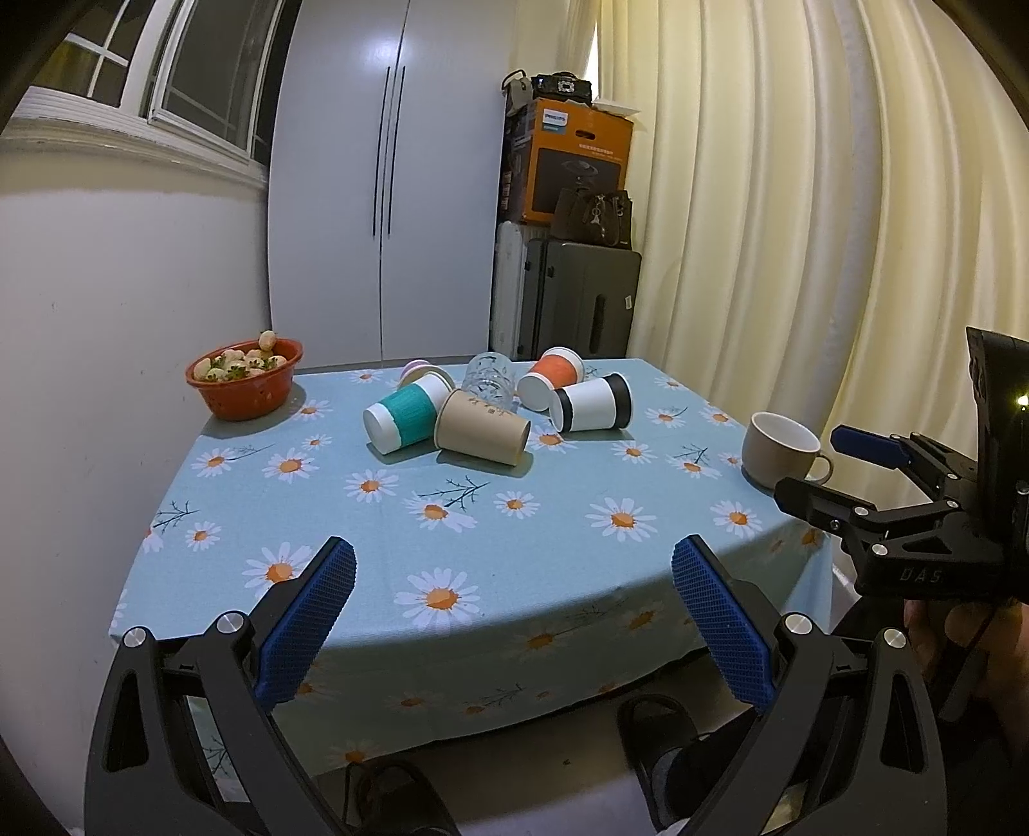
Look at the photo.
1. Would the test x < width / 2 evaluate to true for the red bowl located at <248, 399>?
yes
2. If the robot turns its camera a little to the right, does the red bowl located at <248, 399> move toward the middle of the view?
no
